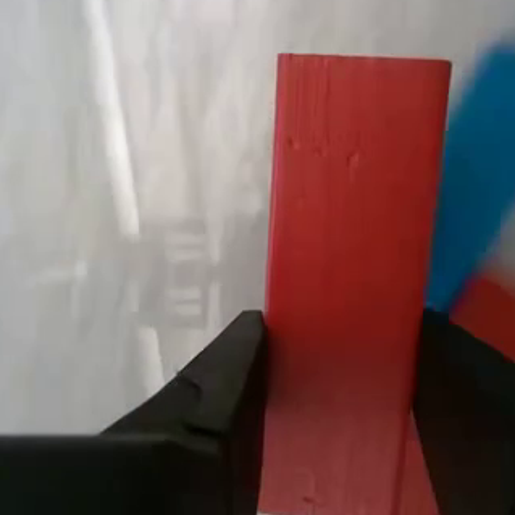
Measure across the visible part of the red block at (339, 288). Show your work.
Actual size ≈ 2.6 cm
Opposite edges: (266, 284), (424, 294)
Size in pixels = √((424 − 266)² + (294 − 284)²) = 158 px
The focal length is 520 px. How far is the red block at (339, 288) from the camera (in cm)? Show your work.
Distance = focal length × actual size ÷ size in pixels = 520 × 2.6 ÷ 158 = 8.6 cm
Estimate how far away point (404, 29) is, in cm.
13.4
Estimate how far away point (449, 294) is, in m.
0.13
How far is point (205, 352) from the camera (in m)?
0.09
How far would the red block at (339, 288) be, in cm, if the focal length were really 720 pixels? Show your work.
Distance = focal length × actual size ÷ size in pixels = 720 × 2.6 ÷ 158 = 11.8 cm
